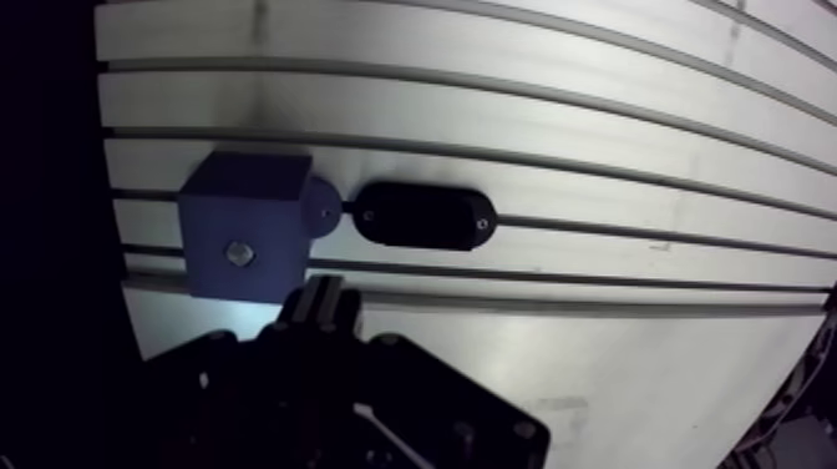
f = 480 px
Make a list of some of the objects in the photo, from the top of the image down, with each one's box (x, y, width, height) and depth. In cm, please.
- blue box: [178, 152, 163, 151]; 26.5 cm
- black oval plastic part: [351, 182, 146, 69]; 33.2 cm

